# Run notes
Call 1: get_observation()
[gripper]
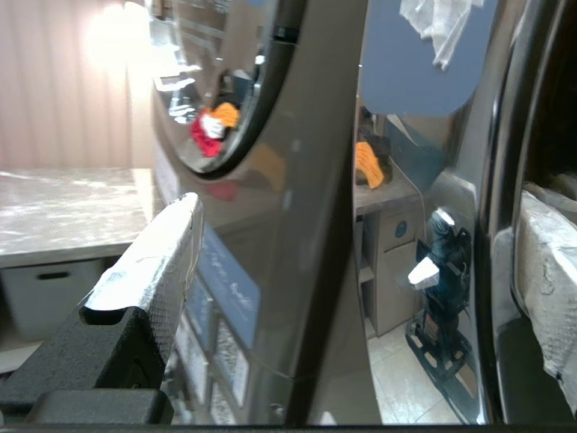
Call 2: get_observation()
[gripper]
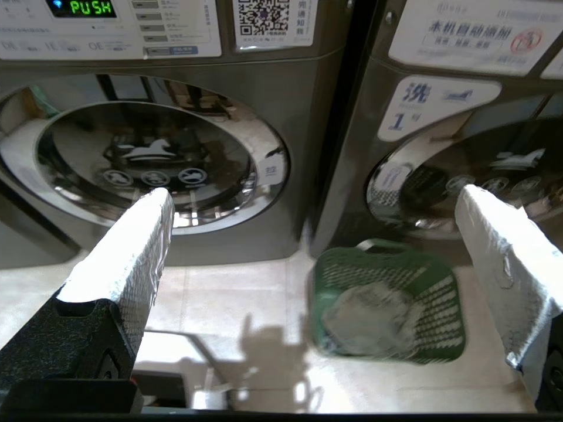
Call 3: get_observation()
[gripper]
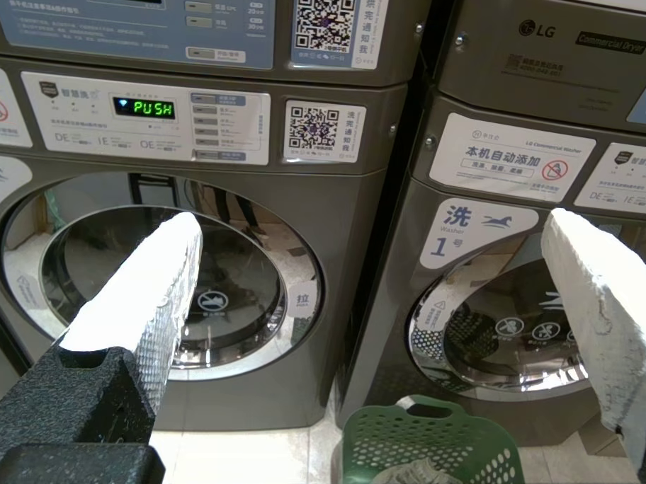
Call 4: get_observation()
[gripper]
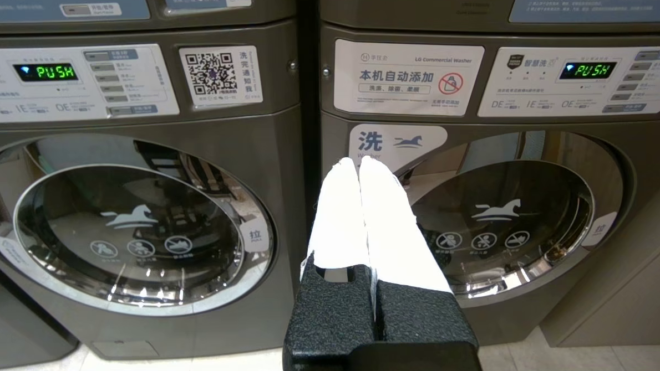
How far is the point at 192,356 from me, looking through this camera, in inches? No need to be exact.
44 in
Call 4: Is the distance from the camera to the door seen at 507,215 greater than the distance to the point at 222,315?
nope
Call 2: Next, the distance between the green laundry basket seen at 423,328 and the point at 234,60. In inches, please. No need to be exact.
37 in
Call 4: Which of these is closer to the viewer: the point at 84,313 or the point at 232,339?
the point at 84,313
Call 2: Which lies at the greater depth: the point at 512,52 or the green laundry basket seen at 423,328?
the green laundry basket seen at 423,328
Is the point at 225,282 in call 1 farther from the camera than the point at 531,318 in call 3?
nope
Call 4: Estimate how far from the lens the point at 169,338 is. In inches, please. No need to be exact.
40 in
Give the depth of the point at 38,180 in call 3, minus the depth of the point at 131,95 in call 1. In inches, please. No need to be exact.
-24 in
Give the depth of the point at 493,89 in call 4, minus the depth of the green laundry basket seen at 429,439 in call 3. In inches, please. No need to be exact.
-23 in
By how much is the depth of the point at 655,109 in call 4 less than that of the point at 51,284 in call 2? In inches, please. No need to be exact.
27 in
